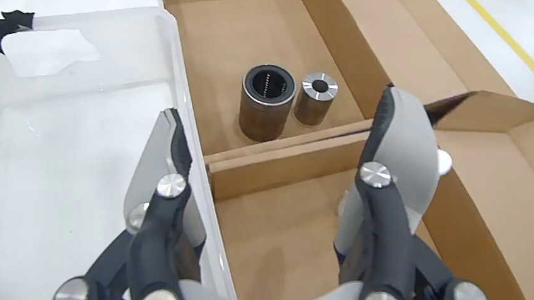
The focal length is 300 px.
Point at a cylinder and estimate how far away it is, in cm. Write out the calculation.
Location: (268, 85)
Edge pixels: (241, 98), (290, 108)
Span in pixels = √((290 - 241)² + (108 - 98)²) = 50 px
True span ≈ 4.8 cm
Distance from the camera = focal length · true span / span in pixels = 300 · 4.8 / 50 = 28.8 cm
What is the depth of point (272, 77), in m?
0.304
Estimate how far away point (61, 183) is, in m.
0.277
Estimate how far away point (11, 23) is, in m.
0.244
